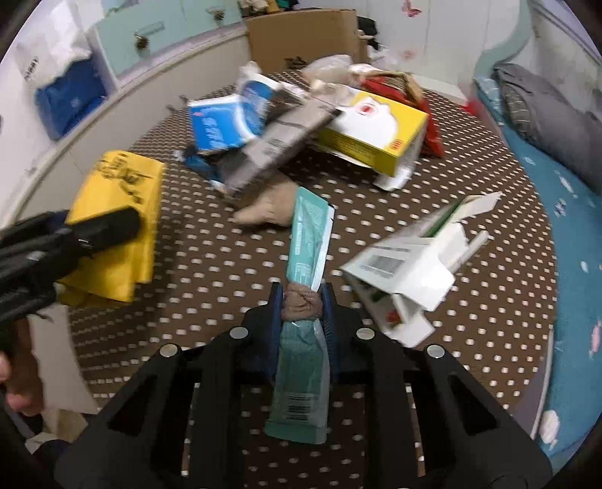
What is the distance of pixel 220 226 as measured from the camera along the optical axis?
167mm

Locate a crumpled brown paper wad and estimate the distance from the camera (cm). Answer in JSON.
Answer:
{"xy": [301, 305], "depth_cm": 10.6}

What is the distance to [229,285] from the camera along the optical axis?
0.450 feet

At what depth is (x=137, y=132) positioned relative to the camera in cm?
52.2

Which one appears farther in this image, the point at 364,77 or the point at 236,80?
the point at 236,80

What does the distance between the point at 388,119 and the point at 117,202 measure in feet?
0.58

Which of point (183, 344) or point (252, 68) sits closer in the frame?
point (183, 344)

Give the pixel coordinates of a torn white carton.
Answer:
(406, 271)

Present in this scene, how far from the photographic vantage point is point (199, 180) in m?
0.20

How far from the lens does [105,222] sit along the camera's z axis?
81 mm

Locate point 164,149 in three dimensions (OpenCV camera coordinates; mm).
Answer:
(-179, -107, 248)

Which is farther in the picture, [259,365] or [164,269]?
[164,269]

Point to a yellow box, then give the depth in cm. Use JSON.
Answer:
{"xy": [376, 132], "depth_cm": 14.1}

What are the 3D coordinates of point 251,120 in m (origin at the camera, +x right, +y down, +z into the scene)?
(-0.042, -0.091, 0.171)

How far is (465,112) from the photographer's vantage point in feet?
0.78

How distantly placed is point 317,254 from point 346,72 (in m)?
0.23

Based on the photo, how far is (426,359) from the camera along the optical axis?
61 millimetres

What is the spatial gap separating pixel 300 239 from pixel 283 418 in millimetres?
90

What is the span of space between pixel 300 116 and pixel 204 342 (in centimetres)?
15.6

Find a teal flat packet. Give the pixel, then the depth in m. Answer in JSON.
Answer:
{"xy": [307, 241], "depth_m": 0.124}

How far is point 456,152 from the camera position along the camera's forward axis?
0.19m
